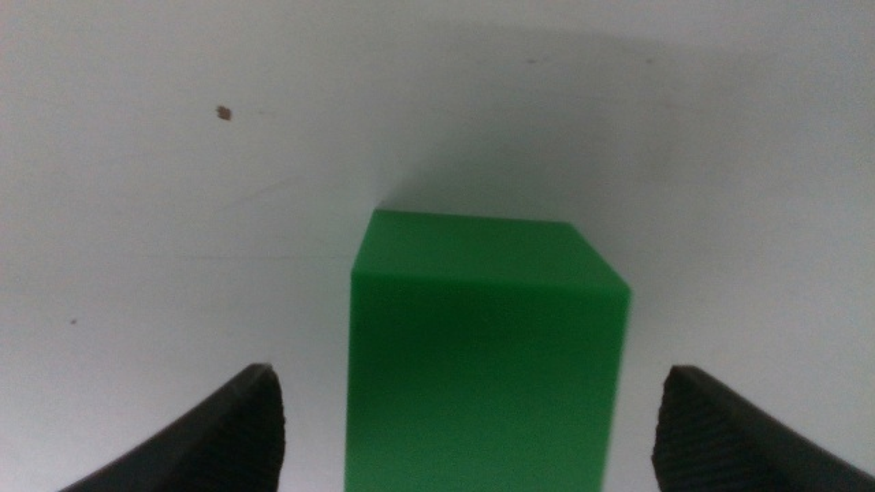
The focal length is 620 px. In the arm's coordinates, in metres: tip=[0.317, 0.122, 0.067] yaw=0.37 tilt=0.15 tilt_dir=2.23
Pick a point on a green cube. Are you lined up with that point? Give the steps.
Green cube: at (486, 349)
Where the gripper would land: (472, 403)
Error right in the picture: about 0.002 m
Error up in the picture: about 0.011 m
Picture right, in the arm's axes = (cos(yaw), sin(yaw)) = (cos(0.37), sin(0.37)) = (0.932, 0.362)
Picture up, in the arm's axes = (-sin(yaw), cos(yaw)) = (-0.362, 0.932)
Move = error right * picture right + error up * picture up = 0.002 * (0.932, 0.362) + 0.011 * (-0.362, 0.932) = (-0.002, 0.011) m
New position = tip + move = (0.317, 0.122) + (-0.002, 0.011) = (0.315, 0.133) m
Length of the move = sqrt((-0.002)^2 + 0.011^2) = 0.011 m
Lined up (within 0.02 m)? 0.011 < 0.02, so yes
